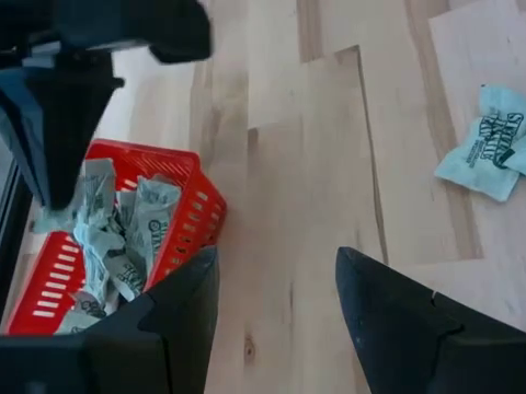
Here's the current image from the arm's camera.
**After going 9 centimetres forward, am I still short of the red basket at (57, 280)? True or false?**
True.

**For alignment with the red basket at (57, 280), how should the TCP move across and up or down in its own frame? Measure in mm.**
left 148; down 87

